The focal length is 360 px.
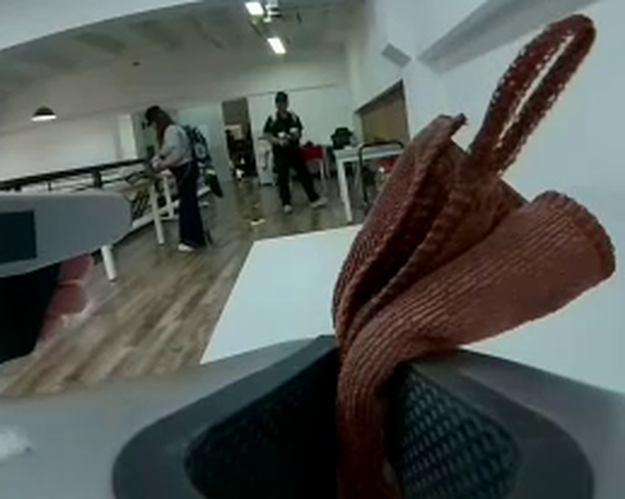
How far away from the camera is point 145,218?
4.773 m

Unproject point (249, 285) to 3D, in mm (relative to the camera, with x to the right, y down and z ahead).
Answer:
(-115, 68, 688)

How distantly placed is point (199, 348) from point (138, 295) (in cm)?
103.6

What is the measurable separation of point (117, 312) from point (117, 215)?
2.586 m

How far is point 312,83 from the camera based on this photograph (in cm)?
511.0

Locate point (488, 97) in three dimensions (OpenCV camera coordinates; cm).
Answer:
(86.4, -72.9, 154.2)

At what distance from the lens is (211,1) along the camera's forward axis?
2200mm

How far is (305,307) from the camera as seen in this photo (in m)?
0.571

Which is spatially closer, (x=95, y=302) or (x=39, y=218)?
(x=39, y=218)

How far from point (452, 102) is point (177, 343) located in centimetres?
213.3

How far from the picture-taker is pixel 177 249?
3.652 m

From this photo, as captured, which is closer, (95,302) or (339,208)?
(95,302)

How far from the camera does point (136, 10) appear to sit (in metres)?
2.189

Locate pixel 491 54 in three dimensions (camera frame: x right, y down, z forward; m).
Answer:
(0.826, -0.894, 1.395)

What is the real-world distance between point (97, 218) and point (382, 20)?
2.648 metres

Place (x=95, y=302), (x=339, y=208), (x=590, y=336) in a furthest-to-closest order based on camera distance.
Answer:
(x=339, y=208)
(x=95, y=302)
(x=590, y=336)

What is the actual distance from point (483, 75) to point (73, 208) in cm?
187.2

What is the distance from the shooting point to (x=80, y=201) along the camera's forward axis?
154 mm

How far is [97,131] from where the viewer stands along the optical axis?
17.731ft

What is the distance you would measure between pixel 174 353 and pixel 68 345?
2.433ft

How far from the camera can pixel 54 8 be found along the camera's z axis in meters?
2.190

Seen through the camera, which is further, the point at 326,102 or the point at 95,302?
the point at 326,102

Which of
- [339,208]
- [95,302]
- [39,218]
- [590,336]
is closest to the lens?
[39,218]
